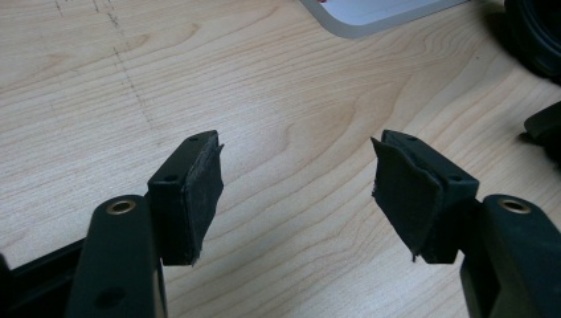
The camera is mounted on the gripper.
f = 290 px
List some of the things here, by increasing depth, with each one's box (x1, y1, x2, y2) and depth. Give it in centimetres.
1. black plastic object: [66, 195, 165, 318], 6.1 cm
2. black plastic object: [0, 240, 83, 317], 7.2 cm
3. black plastic object: [147, 131, 224, 265], 8.4 cm
4. black plastic object: [372, 130, 479, 264], 9.1 cm
5. black plastic object: [524, 102, 561, 164], 17.5 cm

